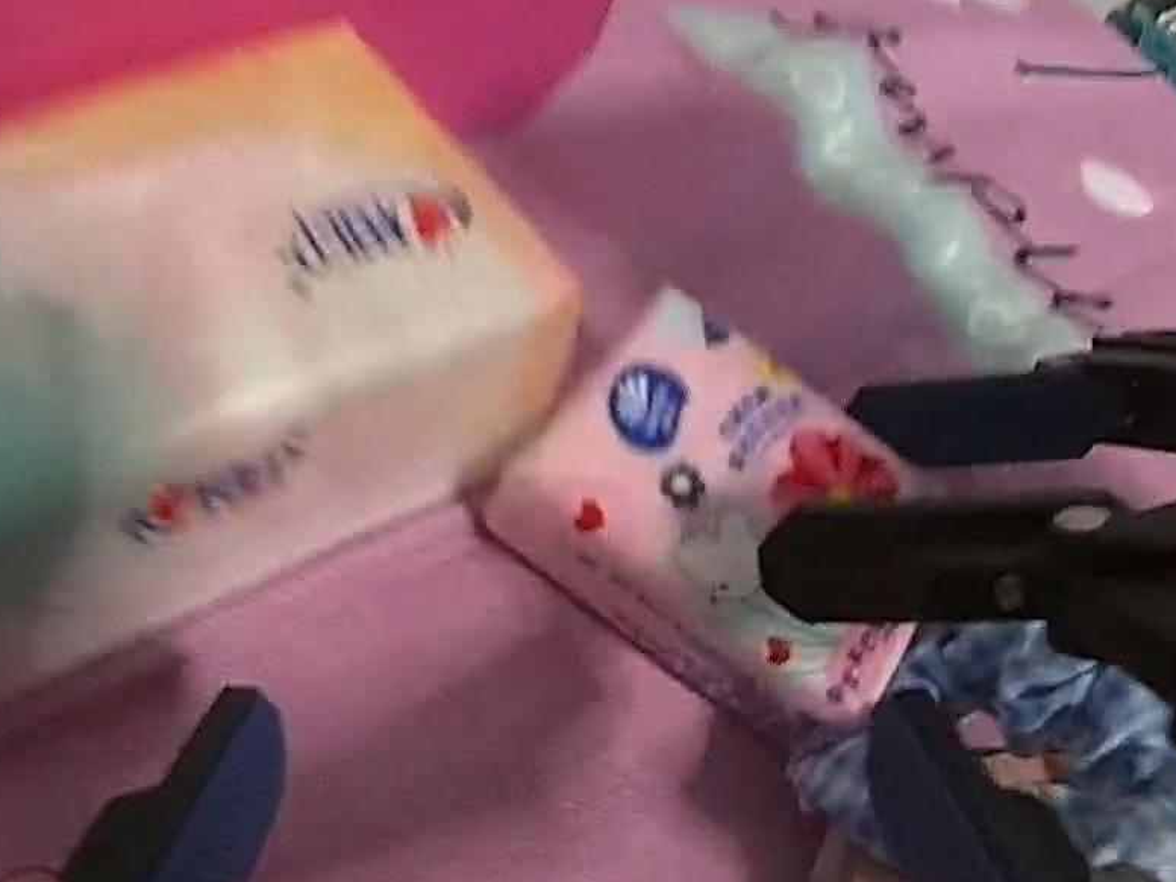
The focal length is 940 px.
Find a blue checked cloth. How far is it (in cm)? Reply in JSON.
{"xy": [1141, 802], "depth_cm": 10.9}
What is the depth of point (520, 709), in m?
0.15
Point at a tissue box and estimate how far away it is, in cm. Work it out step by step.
Location: (646, 502)
Opposite edges: (643, 648), (831, 403)
Apparent span = √((831 - 643)² + (648 - 403)²) = 309 px
Real span ≈ 5.5 cm
Depth = focal length × real span / apparent span = 940 × 5.5 / 309 = 16.7 cm
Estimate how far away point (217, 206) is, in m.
0.12
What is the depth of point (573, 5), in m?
0.20
